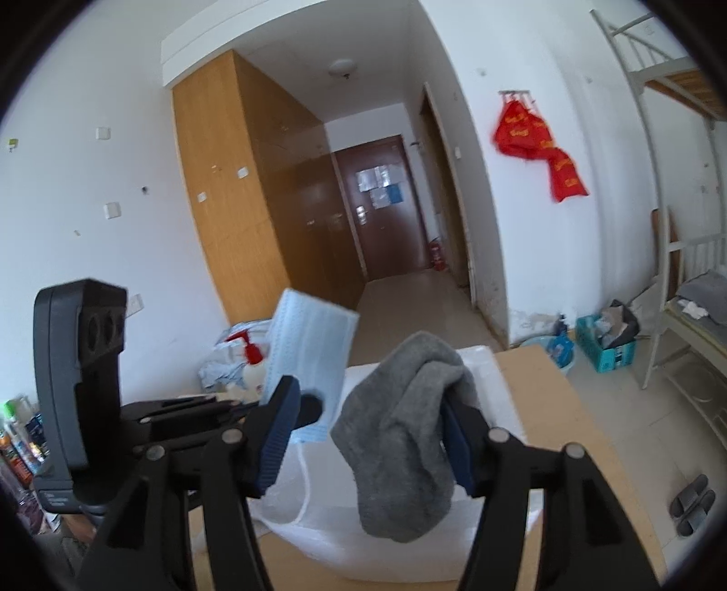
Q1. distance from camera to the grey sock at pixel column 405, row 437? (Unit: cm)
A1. About 9.0 centimetres.

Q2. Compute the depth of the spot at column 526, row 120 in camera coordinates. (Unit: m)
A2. Maybe 0.964 metres.

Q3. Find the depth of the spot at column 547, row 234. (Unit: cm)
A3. It's 125.8 centimetres away.

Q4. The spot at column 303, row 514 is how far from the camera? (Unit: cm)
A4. About 13.4 centimetres.

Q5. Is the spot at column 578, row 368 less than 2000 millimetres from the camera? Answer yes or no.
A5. yes

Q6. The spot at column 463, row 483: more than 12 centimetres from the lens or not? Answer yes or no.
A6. no

